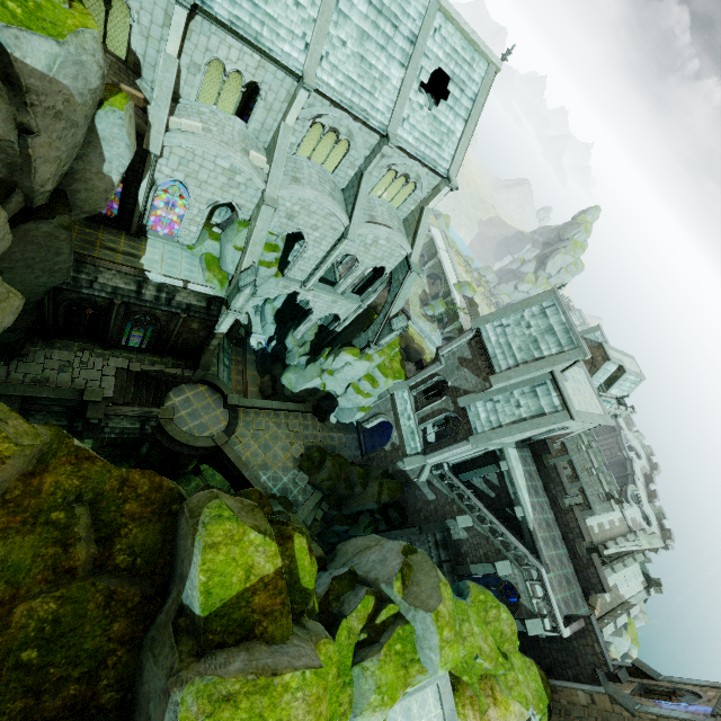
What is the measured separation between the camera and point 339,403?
3347 centimetres

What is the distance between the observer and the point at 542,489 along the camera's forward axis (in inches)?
1129

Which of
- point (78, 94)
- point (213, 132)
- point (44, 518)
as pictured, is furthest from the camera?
point (213, 132)

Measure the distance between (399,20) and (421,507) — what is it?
3352 cm

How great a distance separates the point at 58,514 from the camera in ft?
30.1

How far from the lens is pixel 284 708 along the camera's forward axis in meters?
7.17

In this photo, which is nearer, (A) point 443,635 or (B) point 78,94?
(B) point 78,94

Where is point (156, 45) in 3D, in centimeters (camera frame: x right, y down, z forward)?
(-969, -1492, 1708)

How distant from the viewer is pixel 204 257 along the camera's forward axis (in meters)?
23.4

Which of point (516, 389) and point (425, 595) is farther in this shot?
point (516, 389)

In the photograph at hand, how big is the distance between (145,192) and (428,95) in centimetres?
1988

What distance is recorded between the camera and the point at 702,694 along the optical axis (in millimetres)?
18672

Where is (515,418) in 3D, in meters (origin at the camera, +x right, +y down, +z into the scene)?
(11.02, 4.13, 25.66)

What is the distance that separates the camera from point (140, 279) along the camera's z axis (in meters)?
21.4

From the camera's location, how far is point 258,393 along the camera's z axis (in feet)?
133

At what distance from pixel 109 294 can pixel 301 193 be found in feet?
41.4

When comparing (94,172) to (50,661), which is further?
(94,172)

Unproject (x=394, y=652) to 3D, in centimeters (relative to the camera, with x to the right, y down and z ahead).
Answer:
(132, 1127, 1390)

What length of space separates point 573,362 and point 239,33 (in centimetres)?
2646

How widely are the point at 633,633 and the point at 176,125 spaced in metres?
86.5

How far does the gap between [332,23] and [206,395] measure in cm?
2558

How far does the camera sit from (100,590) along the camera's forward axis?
29.2 feet

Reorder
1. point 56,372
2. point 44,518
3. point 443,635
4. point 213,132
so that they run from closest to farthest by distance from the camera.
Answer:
point 44,518
point 443,635
point 213,132
point 56,372
